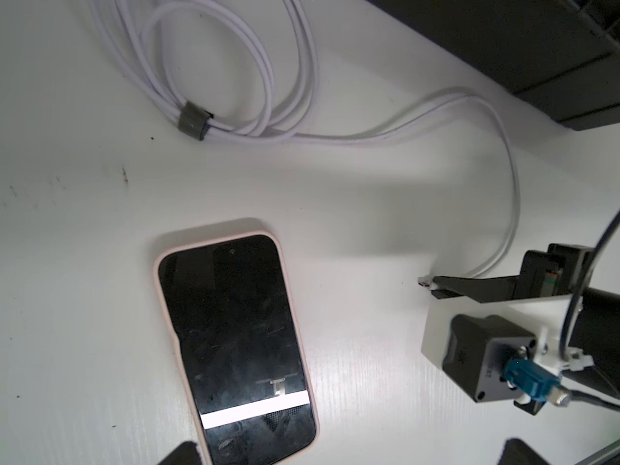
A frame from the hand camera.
Is the phone beyond where the jaws end up after a 20 cm advance along their pointing direction?
=> No.
Estimate the left/right move needed to align the gripper with the phone. (in centimeters) Use signs: + is right.
=> -7.3
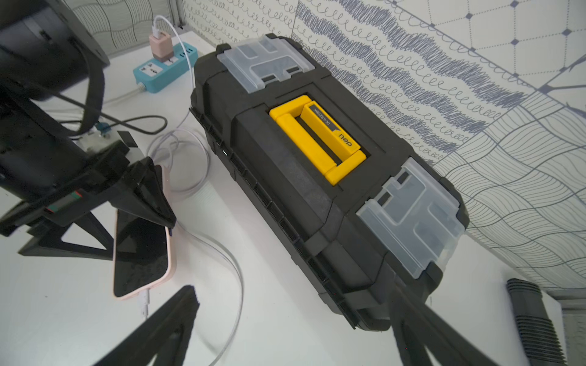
Is the phone @ column 141, row 250 beyond where the jaws end up after a 5 cm advance along their pointing direction?
=> Yes.
Estimate the left/right move needed to align the gripper with the phone @ column 141, row 250. (in centimeters) Count right as positive.
=> -18.0
